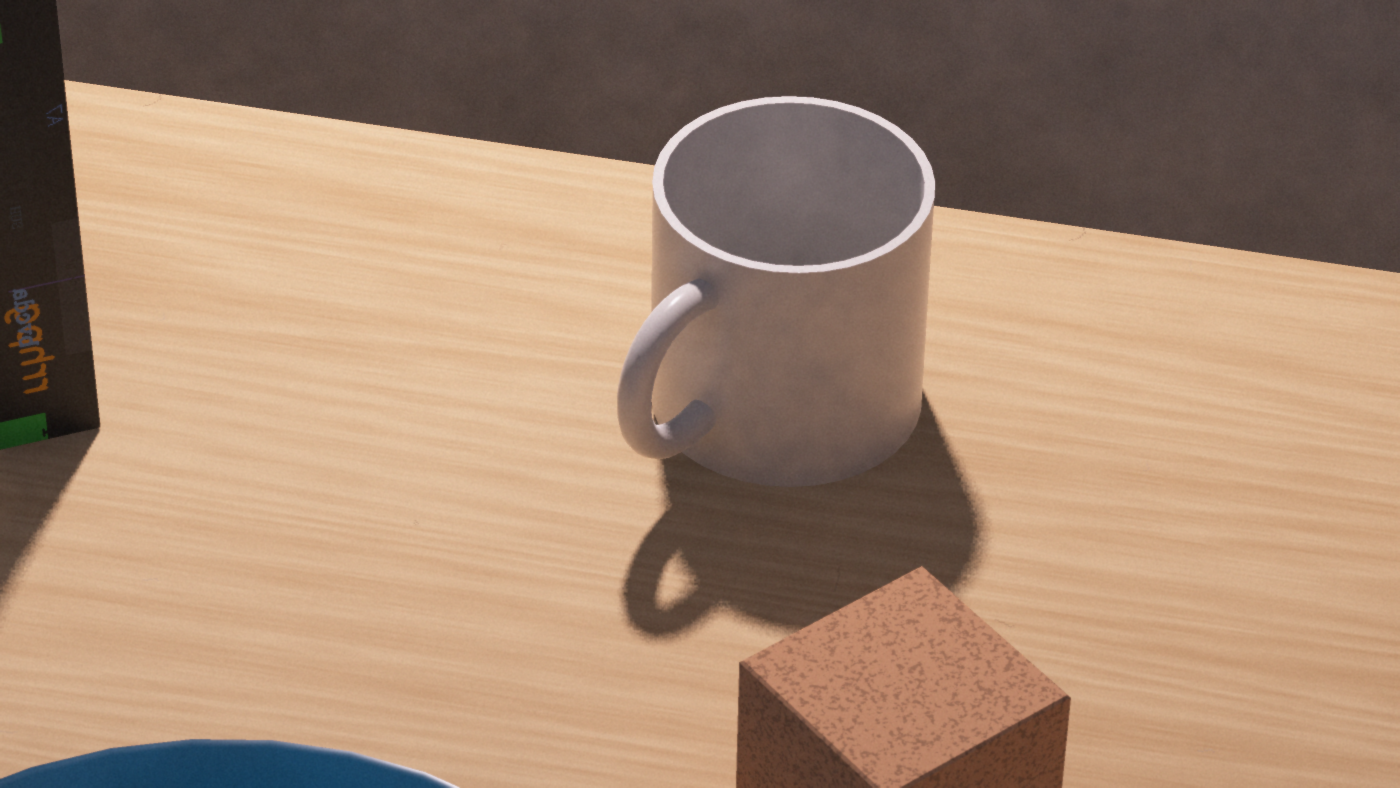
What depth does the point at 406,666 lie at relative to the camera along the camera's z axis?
1227 millimetres

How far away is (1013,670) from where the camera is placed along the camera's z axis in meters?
1.12

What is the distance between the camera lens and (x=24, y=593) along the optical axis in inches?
49.09

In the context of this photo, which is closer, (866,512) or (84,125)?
(866,512)

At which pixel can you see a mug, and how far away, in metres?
(783,332), 1.246 metres

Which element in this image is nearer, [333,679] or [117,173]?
[333,679]

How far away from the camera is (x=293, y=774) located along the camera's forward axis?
116.6 centimetres

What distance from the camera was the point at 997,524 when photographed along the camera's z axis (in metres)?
1.27

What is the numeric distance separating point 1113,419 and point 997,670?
20.3cm

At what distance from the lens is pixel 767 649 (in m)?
1.13

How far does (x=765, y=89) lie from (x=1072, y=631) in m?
0.53

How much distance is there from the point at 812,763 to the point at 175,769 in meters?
0.18

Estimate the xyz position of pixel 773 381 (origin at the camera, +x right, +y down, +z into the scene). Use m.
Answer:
(0.021, -0.004, 1.258)

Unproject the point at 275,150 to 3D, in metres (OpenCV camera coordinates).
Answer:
(-0.137, -0.079, 1.403)

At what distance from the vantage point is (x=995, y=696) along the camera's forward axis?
1.12 metres

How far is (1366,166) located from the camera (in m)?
1.69

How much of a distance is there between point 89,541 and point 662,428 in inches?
6.70

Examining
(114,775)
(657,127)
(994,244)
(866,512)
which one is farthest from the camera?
(657,127)
